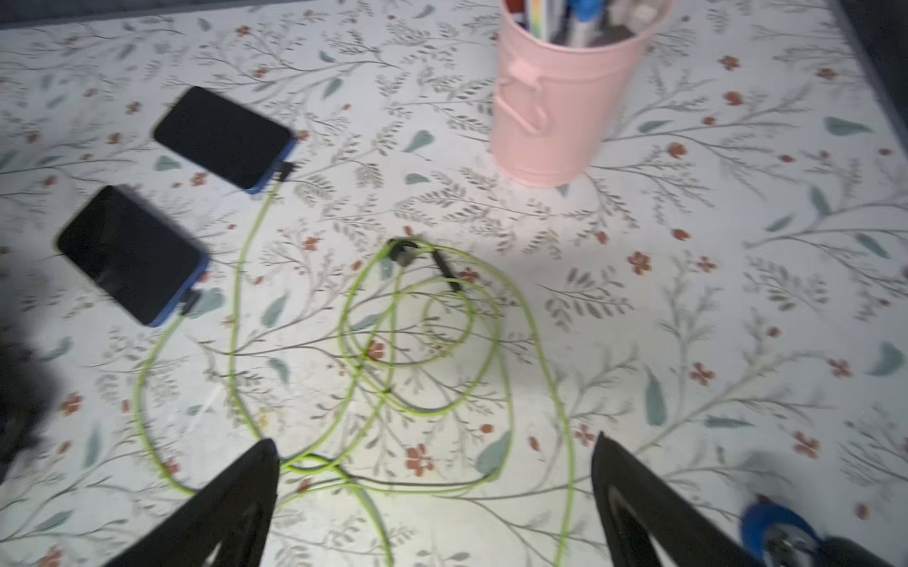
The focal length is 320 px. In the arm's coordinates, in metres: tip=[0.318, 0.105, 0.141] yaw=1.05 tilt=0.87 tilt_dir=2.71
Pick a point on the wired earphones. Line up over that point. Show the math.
Wired earphones: at (432, 412)
Going straight down, the gripper lands at: (460, 440)
Gap right in the image ~ -0.018 m
Gap up in the image ~ 0.016 m
Image right, in the arm's axes = (cos(yaw), sin(yaw)) = (cos(1.05), sin(1.05)) = (0.498, 0.867)
Image up, in the arm's axes = (-sin(yaw), cos(yaw)) = (-0.867, 0.498)
Move = gap right * image right + gap up * image up = -0.018 * (0.498, 0.867) + 0.016 * (-0.867, 0.498) = (-0.023, -0.008) m
Target = tip + move = (0.318, 0.105) + (-0.023, -0.008) = (0.295, 0.097) m
Distance to move = sqrt((-0.023)**2 + (-0.008)**2) = 0.024 m
Lined up before the move (within 0.02 m)? 0.024 >= 0.02, so no
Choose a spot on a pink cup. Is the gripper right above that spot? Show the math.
Pink cup: at (554, 123)
Going straight down, the gripper lands at: (460, 440)
Gap right in the image ~ 0.066 m
Gap up in the image ~ 0.173 m
Image right, in the arm's axes = (cos(yaw), sin(yaw)) = (cos(1.05), sin(1.05)) = (0.498, 0.867)
Image up, in the arm's axes = (-sin(yaw), cos(yaw)) = (-0.867, 0.498)
Move = gap right * image right + gap up * image up = 0.066 * (0.498, 0.867) + 0.173 * (-0.867, 0.498) = (-0.117, 0.143) m
Target = tip + move = (0.318, 0.105) + (-0.117, 0.143) = (0.201, 0.248) m
Distance to move = sqrt((-0.117)**2 + 0.143**2) = 0.185 m
Lined up (within 0.02 m)? 0.185 >= 0.02, so no
